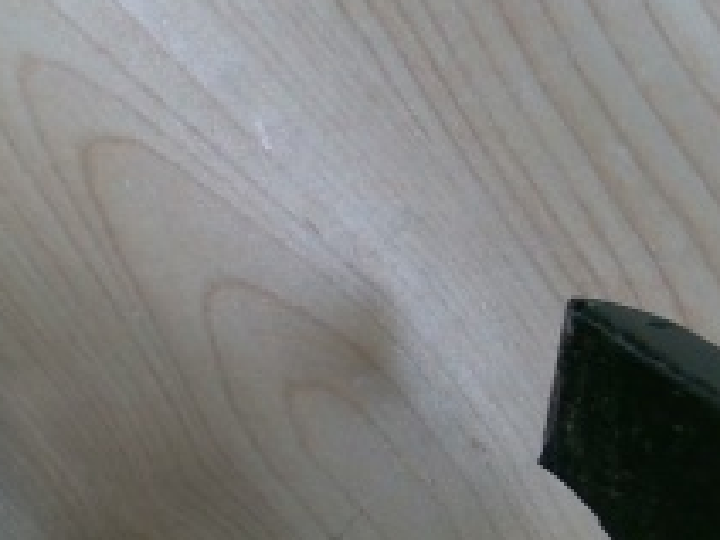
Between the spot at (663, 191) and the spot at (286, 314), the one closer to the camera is the spot at (286, 314).
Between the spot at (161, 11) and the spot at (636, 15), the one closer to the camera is the spot at (161, 11).
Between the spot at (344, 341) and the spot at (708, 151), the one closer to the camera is the spot at (344, 341).
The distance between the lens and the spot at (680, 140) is 5.7 inches.
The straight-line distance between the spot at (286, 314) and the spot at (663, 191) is 2.8 inches.
